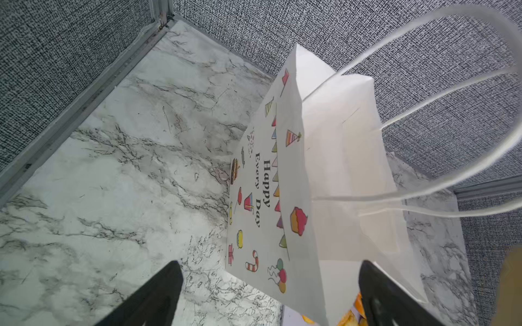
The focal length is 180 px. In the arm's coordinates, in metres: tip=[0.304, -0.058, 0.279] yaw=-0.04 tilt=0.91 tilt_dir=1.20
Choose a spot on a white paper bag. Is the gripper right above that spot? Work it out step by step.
White paper bag: pixel (305, 245)
Spot straight below the gripper: (208, 253)
Gap right in the picture ≈ 0.031 m
Gap up in the picture ≈ 0.012 m
Picture right, in the arm's axes = (cos(yaw), sin(yaw)) = (cos(-0.04), sin(-0.04)) = (0.999, -0.040)
Picture up, in the arm's axes = (-sin(yaw), cos(yaw)) = (0.040, 0.999)
Move = gap right · picture right + gap up · picture up = 0.031 · (0.999, -0.040) + 0.012 · (0.040, 0.999) = (0.031, 0.011) m
New position = tip + move = (0.304, -0.058) + (0.031, 0.011) = (0.335, -0.047) m
Distance to move = √(0.031² + 0.011²) = 0.033 m
Lined up (within 0.02 m)? 0.033 ≥ 0.02, so no
